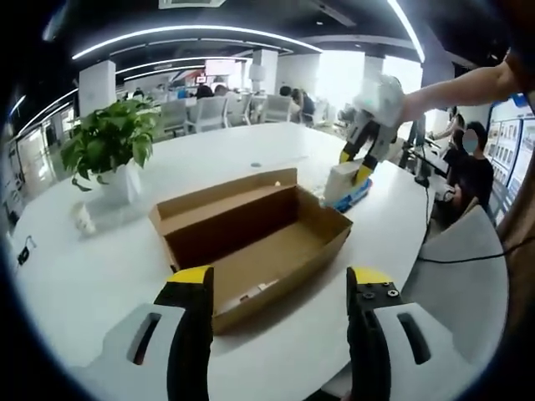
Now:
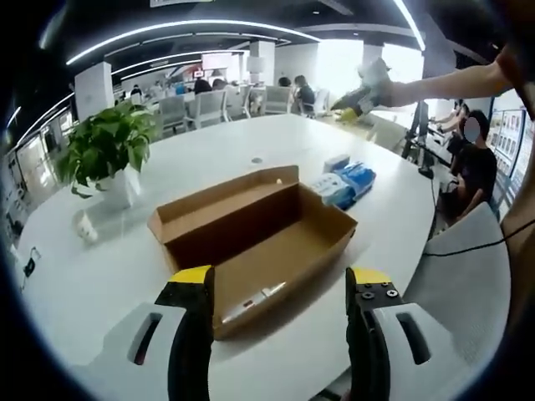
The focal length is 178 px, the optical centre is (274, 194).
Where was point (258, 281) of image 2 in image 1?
[255, 277]
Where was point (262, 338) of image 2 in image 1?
[257, 335]
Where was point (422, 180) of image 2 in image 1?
[418, 189]
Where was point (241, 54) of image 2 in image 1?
[243, 62]
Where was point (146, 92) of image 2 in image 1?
[148, 94]
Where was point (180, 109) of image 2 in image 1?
[181, 113]
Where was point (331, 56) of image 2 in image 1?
[333, 67]
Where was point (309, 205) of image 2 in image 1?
[307, 206]
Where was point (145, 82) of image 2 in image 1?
[148, 84]
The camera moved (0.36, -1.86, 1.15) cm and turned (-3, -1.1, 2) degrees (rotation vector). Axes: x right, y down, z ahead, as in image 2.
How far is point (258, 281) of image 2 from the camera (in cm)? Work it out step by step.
Same point in image 1: (255, 277)
Lens distortion: too large to triangulate
Depth by eye ≈ 28.2 cm
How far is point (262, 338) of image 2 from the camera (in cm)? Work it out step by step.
Same point in image 1: (257, 335)
Lens distortion: too large to triangulate
Depth by eye ≈ 20.3 cm
